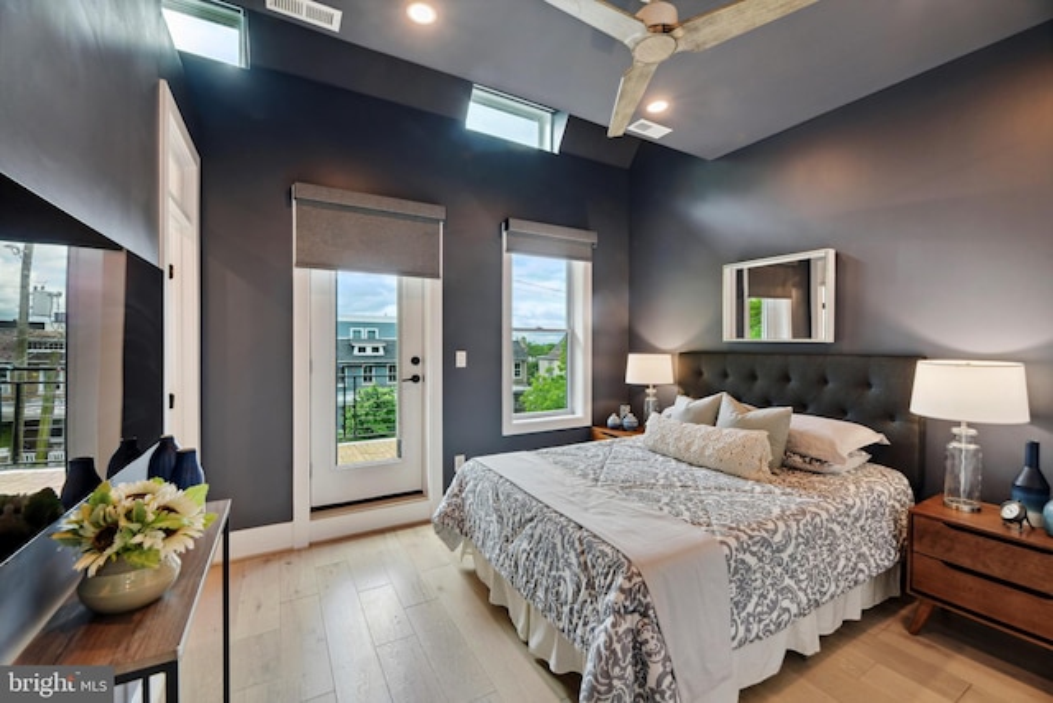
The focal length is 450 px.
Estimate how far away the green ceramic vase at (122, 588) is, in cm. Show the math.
Endpoints: (76, 592), (180, 570)
Real size ≈ 22.3 cm
Size in the image = √((180 - 76)² + (592 - 570)²) = 106 px
Depth = focal length × real size / size in the image = 450 × 22.3 / 106 = 94.7 cm
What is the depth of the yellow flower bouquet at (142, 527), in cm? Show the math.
Endpoints: (52, 537), (212, 513)
Real size ≈ 33.3 cm
Size in the image = √((212 - 52)² + (537 - 513)²) = 162 px
Depth = focal length × real size / size in the image = 450 × 33.3 / 162 = 92.5 cm
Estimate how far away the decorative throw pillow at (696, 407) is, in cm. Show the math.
Endpoints: (668, 415), (720, 405)
Real size ≈ 33.0 cm
Size in the image = √((720 - 668)² + (415 - 405)²) = 53 px
Depth = focal length × real size / size in the image = 450 × 33.0 / 53 = 280.2 cm
